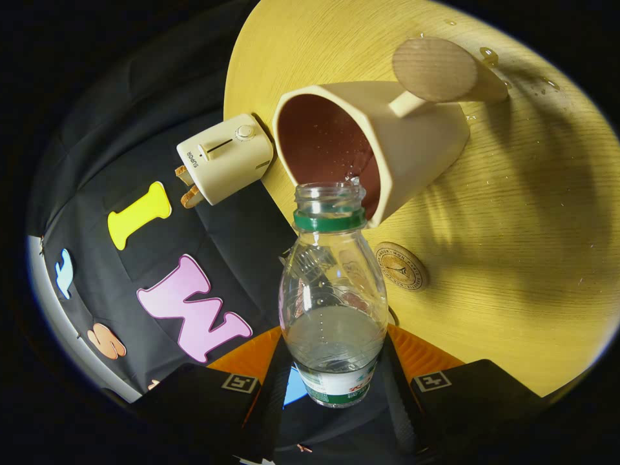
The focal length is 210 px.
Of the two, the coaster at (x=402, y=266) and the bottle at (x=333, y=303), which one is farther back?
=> the coaster
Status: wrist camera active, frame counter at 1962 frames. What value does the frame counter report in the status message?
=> The frame counter reports 1962 frames.
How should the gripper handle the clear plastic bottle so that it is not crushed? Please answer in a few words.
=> Grip it gently and steadily.
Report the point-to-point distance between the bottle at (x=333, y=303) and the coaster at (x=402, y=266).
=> about 213 mm
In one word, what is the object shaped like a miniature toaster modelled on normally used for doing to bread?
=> Toasting
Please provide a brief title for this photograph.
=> Gripper Pouring from a Bottle
